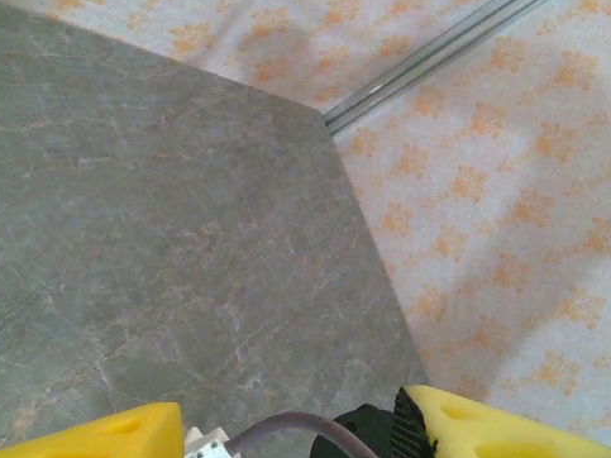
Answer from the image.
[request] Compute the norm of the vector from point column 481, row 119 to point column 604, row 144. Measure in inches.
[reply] approximately 6.3 inches
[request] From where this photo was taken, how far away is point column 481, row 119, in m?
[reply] approximately 0.734 metres
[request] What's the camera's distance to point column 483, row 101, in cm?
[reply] approximately 73.3 centimetres
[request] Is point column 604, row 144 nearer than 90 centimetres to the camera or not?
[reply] yes
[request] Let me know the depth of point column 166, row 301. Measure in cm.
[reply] approximately 41.6 centimetres
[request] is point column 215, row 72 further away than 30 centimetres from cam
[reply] yes
